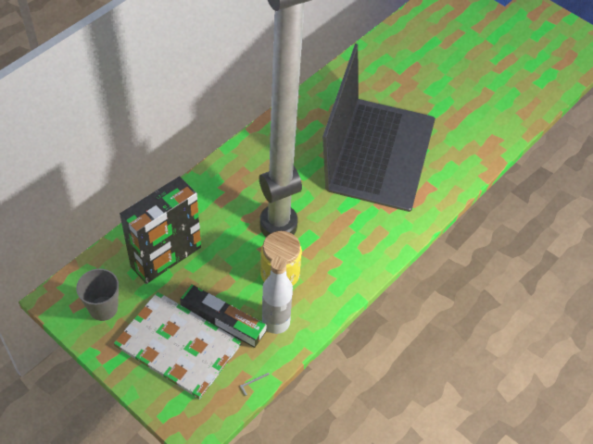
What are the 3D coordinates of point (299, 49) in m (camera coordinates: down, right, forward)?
(-0.304, 0.006, 1.604)

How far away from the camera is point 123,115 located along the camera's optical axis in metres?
2.143

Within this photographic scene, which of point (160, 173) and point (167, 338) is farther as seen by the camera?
point (160, 173)

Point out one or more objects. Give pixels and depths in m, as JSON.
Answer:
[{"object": "box", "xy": [161, 229], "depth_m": 1.872}]

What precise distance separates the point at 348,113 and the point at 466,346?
2.715 ft

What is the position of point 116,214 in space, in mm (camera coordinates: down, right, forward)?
(-21, -470, 2377)

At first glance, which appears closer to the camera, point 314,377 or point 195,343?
point 195,343

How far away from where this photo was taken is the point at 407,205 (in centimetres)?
211.4

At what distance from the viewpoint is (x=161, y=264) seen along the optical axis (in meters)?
1.965

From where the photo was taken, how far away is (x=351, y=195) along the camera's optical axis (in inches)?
83.74

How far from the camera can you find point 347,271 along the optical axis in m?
2.019

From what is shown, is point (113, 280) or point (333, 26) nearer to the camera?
point (113, 280)

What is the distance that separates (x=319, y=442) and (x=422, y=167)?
79.8cm

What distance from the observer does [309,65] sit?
2704 mm

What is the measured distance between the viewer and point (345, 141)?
2217mm

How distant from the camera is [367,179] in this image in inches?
84.77

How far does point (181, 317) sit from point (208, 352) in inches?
3.99

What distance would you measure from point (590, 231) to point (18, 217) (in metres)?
1.746
